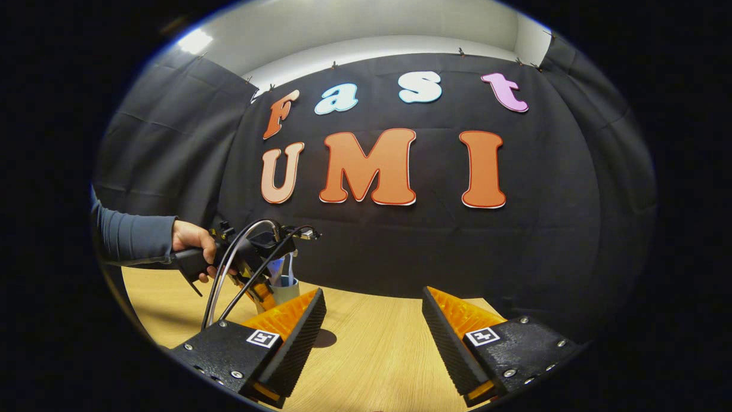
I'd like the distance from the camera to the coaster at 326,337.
30.4cm.
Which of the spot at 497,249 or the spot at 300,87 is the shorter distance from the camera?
The spot at 497,249.
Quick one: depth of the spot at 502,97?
44.7cm.
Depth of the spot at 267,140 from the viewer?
89.5cm.
